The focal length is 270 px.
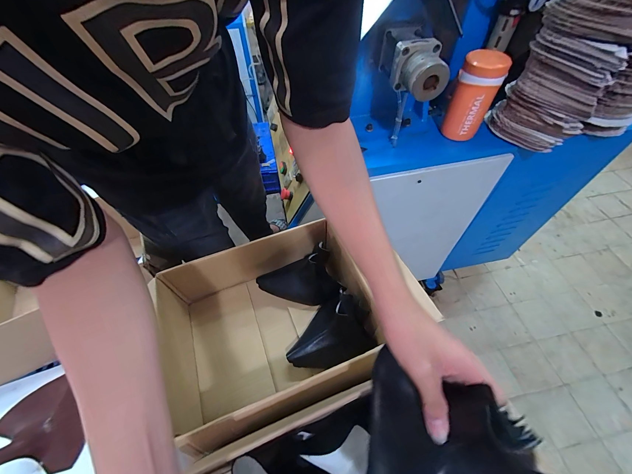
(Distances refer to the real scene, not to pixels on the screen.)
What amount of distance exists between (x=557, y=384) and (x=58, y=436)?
1823 millimetres

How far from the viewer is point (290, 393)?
18.03 inches

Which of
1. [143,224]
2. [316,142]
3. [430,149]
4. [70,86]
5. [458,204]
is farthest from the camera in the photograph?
[458,204]

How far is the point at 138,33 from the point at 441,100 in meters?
0.936

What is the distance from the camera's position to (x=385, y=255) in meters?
0.316

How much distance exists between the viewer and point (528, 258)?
1.680 meters

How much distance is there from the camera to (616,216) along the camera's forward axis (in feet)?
6.077

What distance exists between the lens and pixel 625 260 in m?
1.639

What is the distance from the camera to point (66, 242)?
24.9cm

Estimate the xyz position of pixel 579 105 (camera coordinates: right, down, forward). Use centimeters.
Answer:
(66.5, -33.2, 67.1)

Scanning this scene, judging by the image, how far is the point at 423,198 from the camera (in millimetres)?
1028

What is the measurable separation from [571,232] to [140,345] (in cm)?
249.0

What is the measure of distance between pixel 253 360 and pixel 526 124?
3.174 ft

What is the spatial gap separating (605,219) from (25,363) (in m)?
3.041

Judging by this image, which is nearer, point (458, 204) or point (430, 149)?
point (430, 149)

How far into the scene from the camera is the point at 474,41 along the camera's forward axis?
781mm

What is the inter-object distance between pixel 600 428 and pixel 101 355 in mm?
1760

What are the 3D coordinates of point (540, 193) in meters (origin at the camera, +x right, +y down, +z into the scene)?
(0.887, -0.172, 1.053)

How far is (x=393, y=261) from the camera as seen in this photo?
1.030 ft

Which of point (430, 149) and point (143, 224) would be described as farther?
point (430, 149)

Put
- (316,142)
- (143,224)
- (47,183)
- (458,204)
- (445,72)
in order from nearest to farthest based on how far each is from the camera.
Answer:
(47,183)
(316,142)
(143,224)
(445,72)
(458,204)

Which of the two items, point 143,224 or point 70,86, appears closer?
point 70,86

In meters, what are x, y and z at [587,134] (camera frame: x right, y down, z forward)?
(0.830, -0.314, 0.814)
